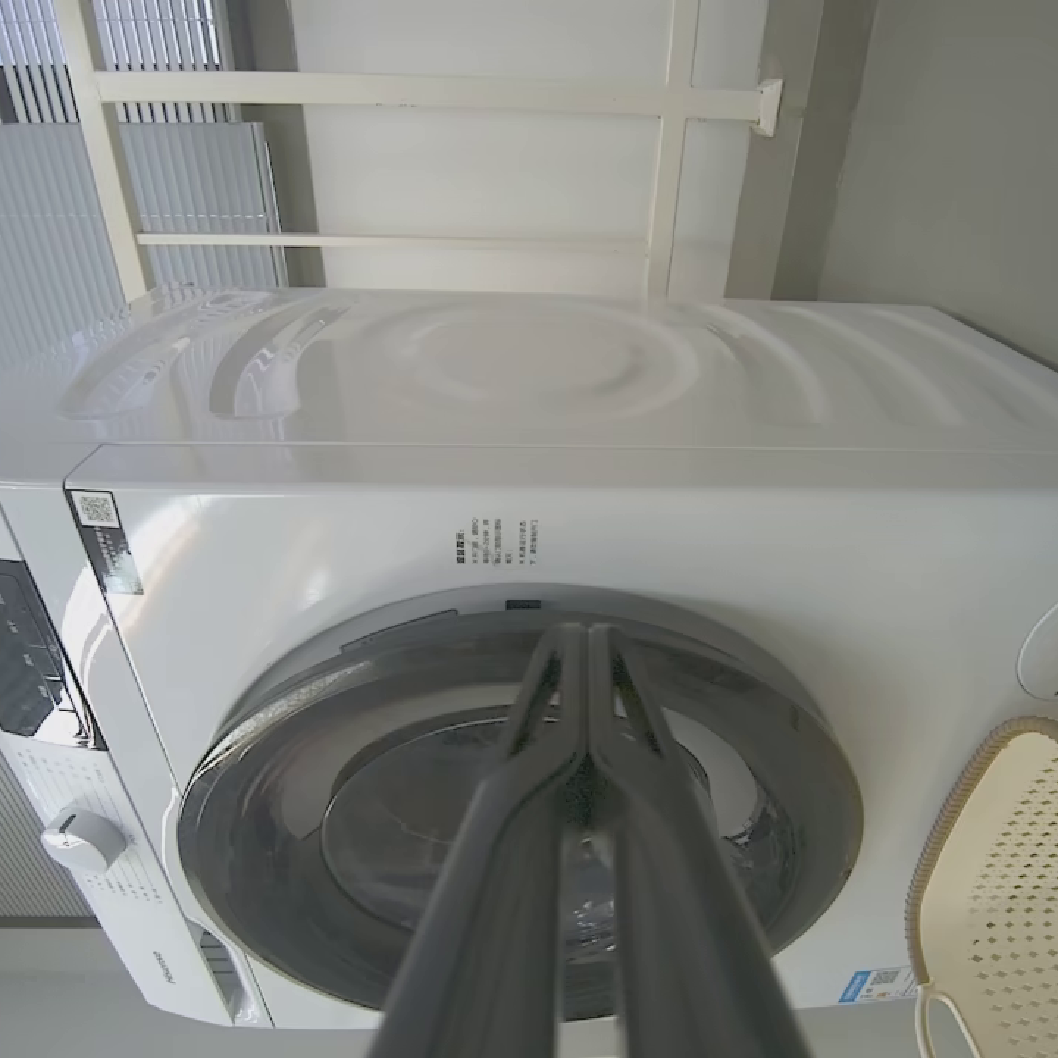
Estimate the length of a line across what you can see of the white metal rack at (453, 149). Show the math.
True size ≈ 79.3 cm
Opposite edges: (87, 149), (682, 149)
Size in the image = 682 − 87 = 595 px
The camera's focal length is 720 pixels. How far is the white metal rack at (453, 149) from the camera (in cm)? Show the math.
Depth = focal length × true size ÷ size in the image = 720 × 79.3 ÷ 595 = 96.0 cm
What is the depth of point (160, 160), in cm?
100.8
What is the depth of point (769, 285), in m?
1.01
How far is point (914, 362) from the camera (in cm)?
54.7
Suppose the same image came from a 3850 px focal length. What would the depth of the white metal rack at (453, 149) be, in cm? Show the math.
Depth = focal length × true size ÷ size in the image = 3850 × 79.3 ÷ 595 = 513.1 cm
